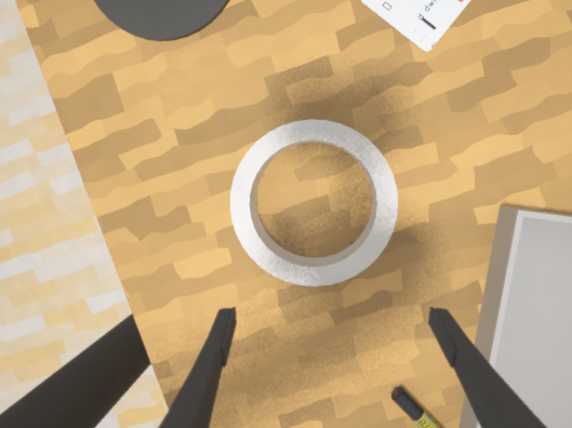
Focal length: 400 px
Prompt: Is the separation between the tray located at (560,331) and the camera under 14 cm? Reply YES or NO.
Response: NO

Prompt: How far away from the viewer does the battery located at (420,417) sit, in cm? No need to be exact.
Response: 26 cm

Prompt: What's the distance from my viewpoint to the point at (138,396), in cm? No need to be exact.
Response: 135 cm

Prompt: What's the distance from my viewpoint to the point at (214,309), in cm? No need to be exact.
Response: 28 cm

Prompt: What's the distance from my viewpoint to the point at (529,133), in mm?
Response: 240 mm

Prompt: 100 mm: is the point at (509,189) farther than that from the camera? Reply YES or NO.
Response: YES

